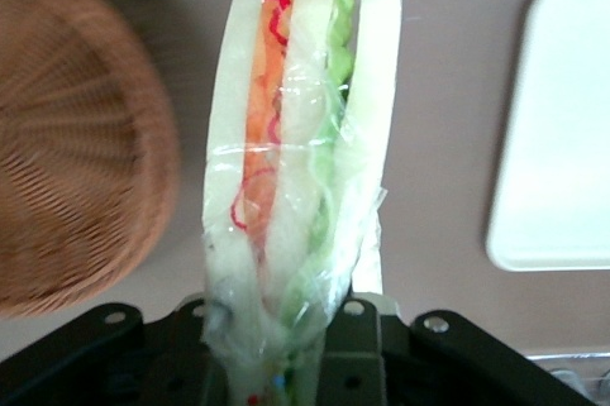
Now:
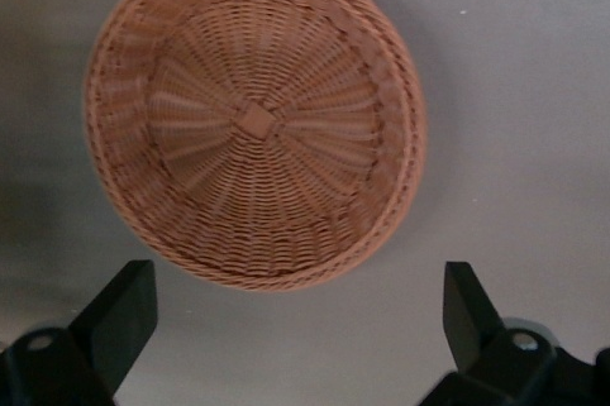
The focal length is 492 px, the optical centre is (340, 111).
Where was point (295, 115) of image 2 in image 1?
[29, 113]
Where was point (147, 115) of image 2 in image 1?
out of view
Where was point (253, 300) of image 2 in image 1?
[48, 310]
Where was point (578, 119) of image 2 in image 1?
hidden
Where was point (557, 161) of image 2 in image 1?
hidden
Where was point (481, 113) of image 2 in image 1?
hidden
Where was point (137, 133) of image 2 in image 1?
out of view
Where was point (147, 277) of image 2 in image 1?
on the gripper
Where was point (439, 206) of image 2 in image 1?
hidden
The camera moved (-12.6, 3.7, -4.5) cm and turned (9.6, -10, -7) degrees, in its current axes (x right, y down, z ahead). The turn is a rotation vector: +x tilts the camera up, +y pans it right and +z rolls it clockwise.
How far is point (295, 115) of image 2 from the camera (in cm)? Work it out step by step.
Same point in image 1: (29, 113)
Lens distortion: small
With the camera's turn undone = (29, 113) rotated by (-9.6, 10, 7) degrees = (133, 162)
Shift in x = 133 - 295 = -162 px
Pixels from centre = 133 - 340 = -207 px
Depth = (focal length * move right - pixels from centre * move ahead) / shift = (492 * (-12.6) - (-207) * (-4.5)) / (-162) = (-6199.2 - 931.5) / (-162) = -7130.7 / (-162) = 44.0 cm
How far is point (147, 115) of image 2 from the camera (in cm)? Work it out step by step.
Same point in image 1: out of view, so can't triangulate
Depth ≈ 45.8 cm
